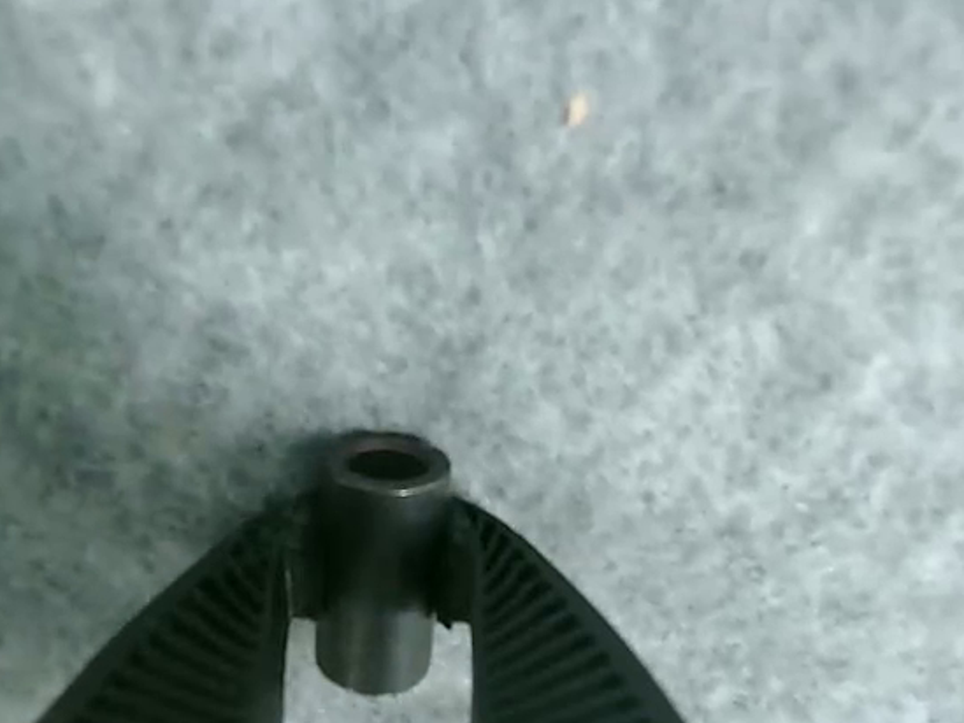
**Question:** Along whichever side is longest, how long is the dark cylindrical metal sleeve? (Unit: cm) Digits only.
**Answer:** 3.9

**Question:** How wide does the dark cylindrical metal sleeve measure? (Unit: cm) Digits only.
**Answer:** 1.6

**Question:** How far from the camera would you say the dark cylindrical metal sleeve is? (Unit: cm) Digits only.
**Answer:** 10.2

